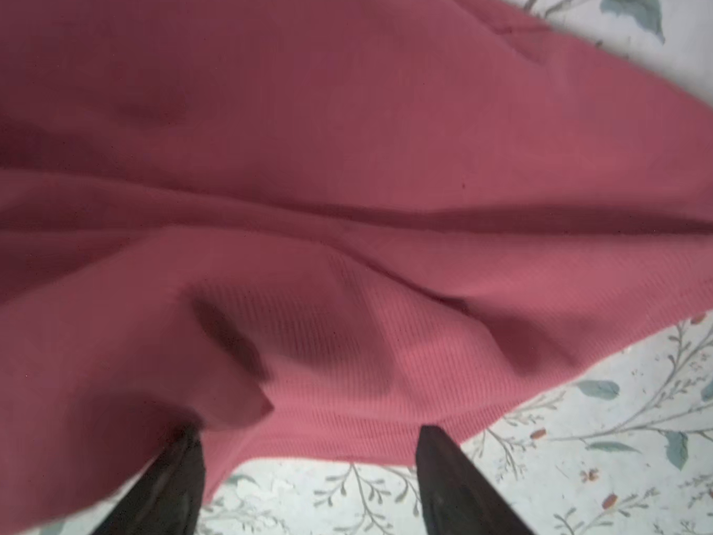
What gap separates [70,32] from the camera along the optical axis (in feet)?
0.310

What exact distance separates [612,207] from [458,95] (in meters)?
0.070

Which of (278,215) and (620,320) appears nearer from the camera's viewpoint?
(278,215)

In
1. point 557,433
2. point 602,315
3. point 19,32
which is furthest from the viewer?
point 557,433

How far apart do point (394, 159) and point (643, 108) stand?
0.084 m

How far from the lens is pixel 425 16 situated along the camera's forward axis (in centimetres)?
10.7

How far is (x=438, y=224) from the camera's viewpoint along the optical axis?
0.131 metres

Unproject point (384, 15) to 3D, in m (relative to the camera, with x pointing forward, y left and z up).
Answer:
(0.106, -0.008, 0.072)

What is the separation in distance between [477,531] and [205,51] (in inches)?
5.20

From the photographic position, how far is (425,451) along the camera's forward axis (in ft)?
0.313

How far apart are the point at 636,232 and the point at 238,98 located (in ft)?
0.484

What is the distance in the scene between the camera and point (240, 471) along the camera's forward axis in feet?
0.569

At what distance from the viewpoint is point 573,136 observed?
12.6cm

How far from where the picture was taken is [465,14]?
0.110 meters

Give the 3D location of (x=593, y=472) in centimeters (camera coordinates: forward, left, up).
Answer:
(19.8, -11.7, -9.6)

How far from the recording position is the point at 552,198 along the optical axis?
0.134 meters

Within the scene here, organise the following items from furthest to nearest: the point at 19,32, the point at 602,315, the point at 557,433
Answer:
the point at 557,433 → the point at 602,315 → the point at 19,32

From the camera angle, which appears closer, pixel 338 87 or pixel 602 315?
pixel 338 87

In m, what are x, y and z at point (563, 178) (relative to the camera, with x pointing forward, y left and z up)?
(0.131, -0.072, 0.029)

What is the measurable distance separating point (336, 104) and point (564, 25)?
0.257 feet

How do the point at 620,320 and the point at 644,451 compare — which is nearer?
the point at 620,320

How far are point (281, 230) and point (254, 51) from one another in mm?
54

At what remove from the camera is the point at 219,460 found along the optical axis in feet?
0.391
